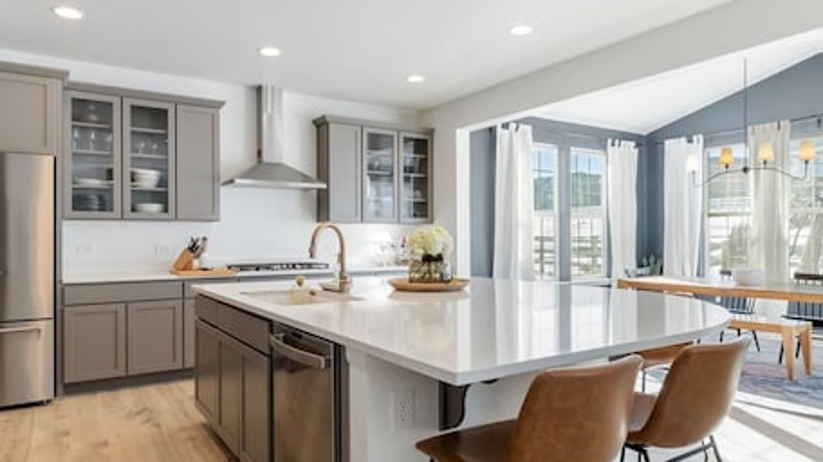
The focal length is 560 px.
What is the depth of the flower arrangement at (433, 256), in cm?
282.8
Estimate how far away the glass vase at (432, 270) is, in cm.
283.6
